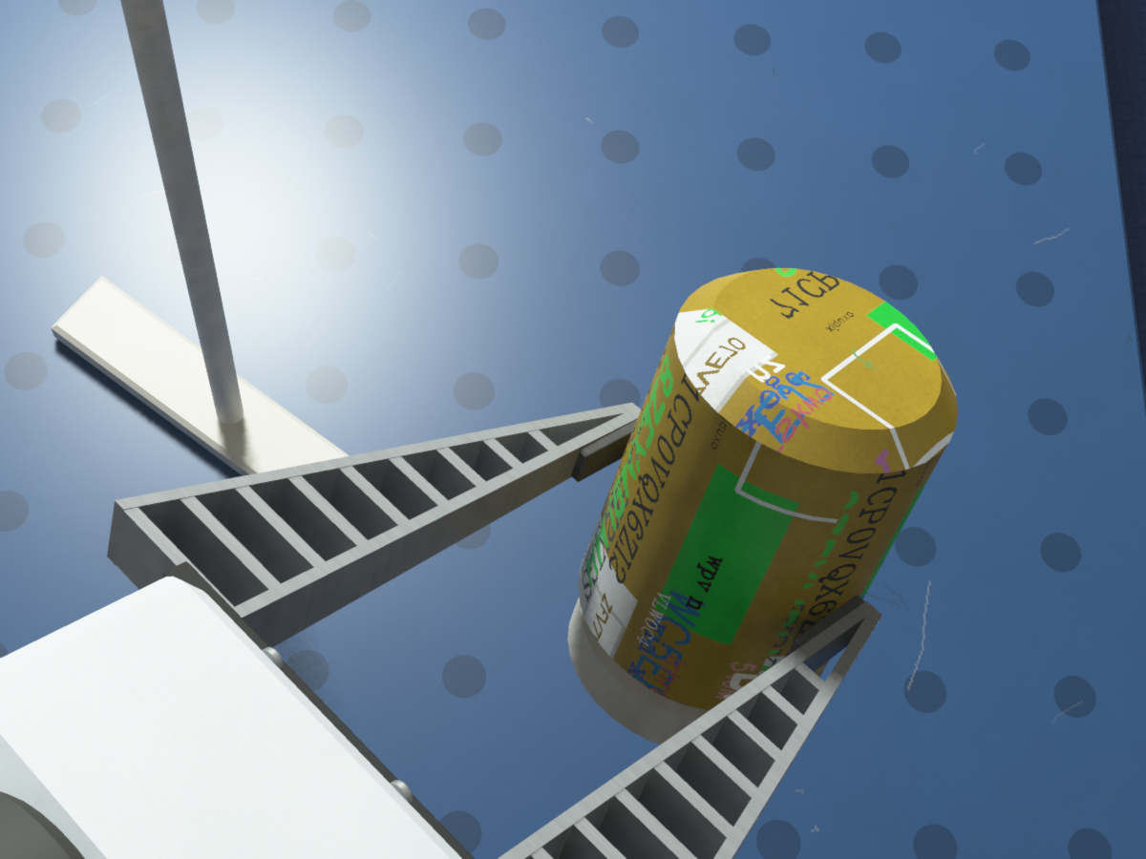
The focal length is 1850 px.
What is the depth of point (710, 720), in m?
0.35
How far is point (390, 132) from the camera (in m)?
0.80
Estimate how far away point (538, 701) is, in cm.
70.5
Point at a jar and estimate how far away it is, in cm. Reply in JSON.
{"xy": [753, 490], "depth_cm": 36.1}
